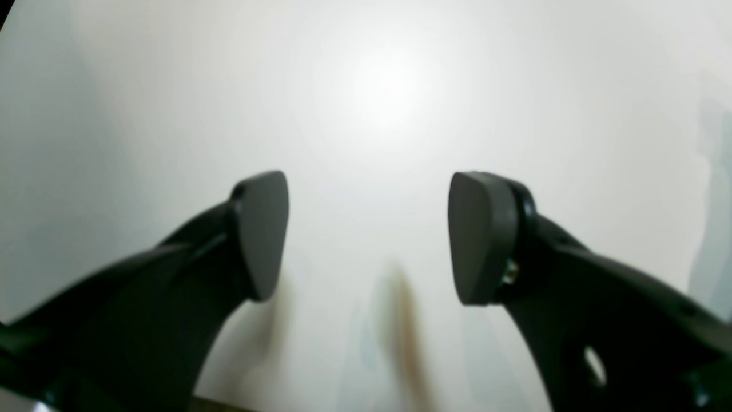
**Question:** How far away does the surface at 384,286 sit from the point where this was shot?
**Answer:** 20.0 centimetres

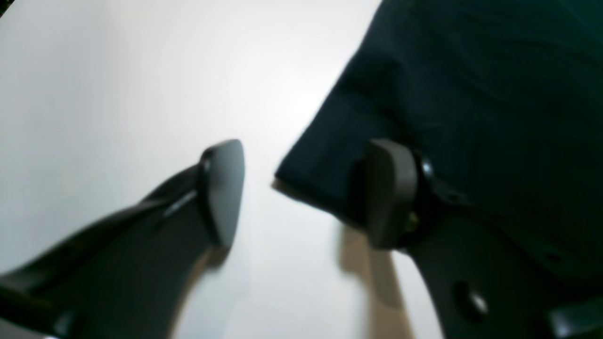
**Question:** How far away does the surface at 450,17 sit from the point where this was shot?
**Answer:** 15.9 centimetres

